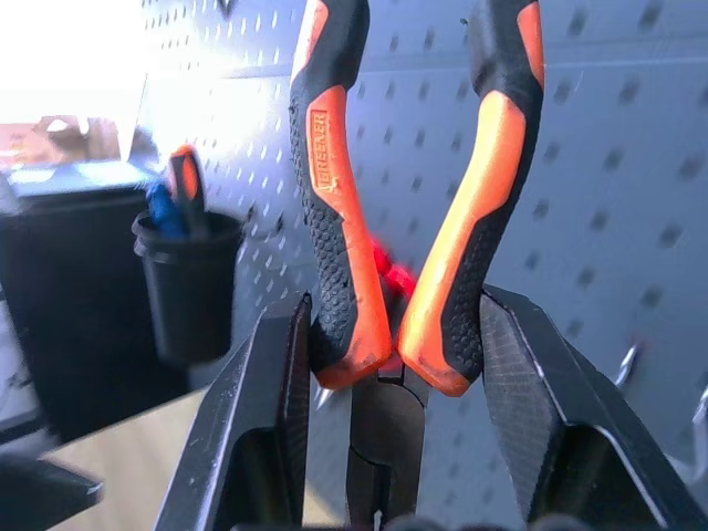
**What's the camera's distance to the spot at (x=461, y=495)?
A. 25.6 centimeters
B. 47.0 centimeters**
A. 25.6 centimeters

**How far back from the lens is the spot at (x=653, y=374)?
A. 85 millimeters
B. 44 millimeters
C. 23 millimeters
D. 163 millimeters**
D. 163 millimeters

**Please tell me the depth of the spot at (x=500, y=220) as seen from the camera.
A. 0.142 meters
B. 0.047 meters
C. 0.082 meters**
C. 0.082 meters

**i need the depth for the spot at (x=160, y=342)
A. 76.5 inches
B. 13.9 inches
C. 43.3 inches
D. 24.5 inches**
B. 13.9 inches

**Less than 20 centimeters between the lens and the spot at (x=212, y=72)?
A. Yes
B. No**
B. No

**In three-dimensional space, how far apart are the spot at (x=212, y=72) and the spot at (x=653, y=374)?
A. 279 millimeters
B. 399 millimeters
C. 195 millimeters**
B. 399 millimeters

